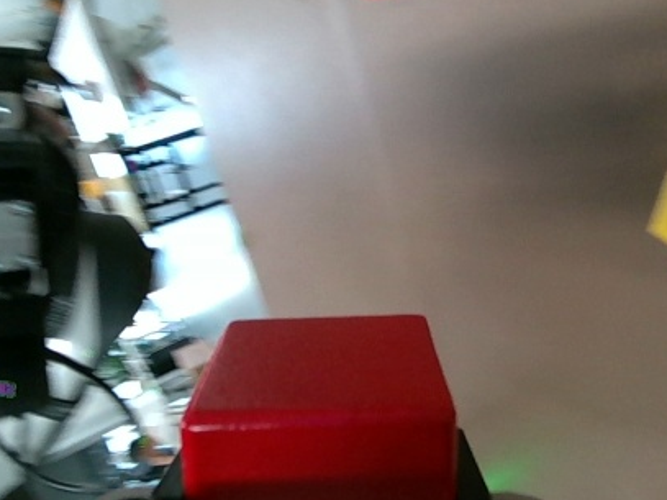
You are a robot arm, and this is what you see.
**Question:** Give me the range from the camera to the spot at (x=407, y=97). Answer in centimeters.
**Answer:** 64.9 cm

**Question:** The spot at (x=281, y=389) or the spot at (x=261, y=59): which one is nearer the camera?
**Answer:** the spot at (x=281, y=389)

**Question:** How far away from the viewer does the spot at (x=554, y=105) sit, in centimeters?
**Answer:** 47.3 cm

